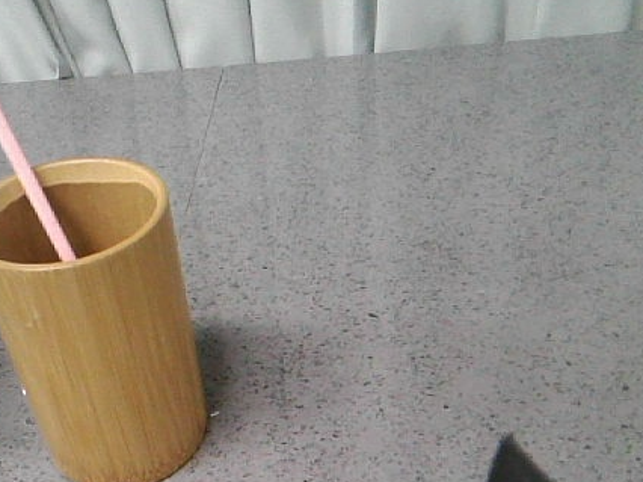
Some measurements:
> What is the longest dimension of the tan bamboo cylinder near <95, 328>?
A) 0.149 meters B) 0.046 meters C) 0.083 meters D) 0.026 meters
A
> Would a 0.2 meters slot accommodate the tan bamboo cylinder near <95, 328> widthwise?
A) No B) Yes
B
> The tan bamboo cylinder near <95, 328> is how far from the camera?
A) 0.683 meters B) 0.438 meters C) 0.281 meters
C
